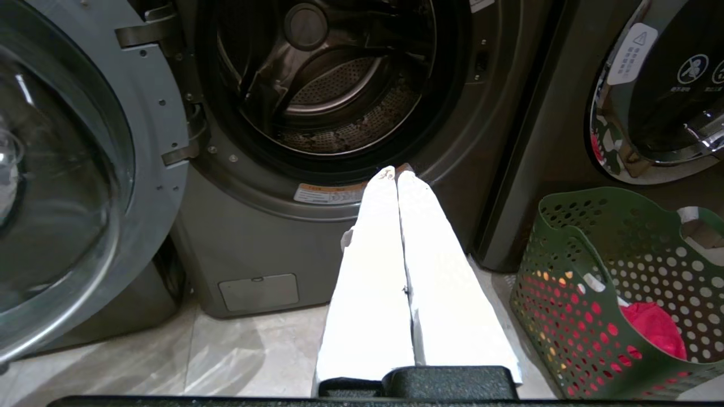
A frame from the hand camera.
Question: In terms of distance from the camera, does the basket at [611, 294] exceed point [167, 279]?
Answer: No.

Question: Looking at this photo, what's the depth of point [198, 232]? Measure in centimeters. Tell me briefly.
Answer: Point [198, 232] appears at a camera distance of 66.2 cm.

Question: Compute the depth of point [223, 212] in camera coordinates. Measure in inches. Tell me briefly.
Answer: From the viewpoint of this photo, point [223, 212] is 25.3 in away.

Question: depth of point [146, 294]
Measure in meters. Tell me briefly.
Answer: Point [146, 294] lies at roughly 0.753 m from the camera.

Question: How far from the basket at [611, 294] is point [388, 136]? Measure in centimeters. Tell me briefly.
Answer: Taking depth into account, point [388, 136] and the basket at [611, 294] are 47.7 cm apart.

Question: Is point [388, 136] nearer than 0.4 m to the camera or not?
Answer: No.

